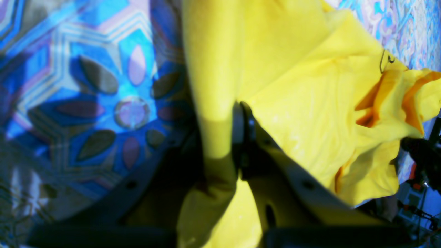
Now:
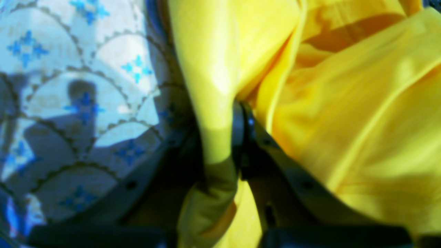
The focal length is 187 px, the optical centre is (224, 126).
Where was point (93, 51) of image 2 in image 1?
out of view
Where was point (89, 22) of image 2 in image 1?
out of view
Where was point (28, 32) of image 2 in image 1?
out of view
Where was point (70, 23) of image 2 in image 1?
out of view
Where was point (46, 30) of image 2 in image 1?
out of view
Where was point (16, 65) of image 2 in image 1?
out of view
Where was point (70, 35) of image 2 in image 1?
out of view
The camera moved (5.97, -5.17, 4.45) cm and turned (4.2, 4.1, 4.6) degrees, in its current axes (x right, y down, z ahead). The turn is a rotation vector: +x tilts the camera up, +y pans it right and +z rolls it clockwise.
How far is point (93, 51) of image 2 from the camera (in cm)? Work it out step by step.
In image 1: out of view, so can't triangulate
Estimated depth ≈ 7.8 cm
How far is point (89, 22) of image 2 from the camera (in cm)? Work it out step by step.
In image 1: out of view, so can't triangulate
Estimated depth ≈ 7.5 cm
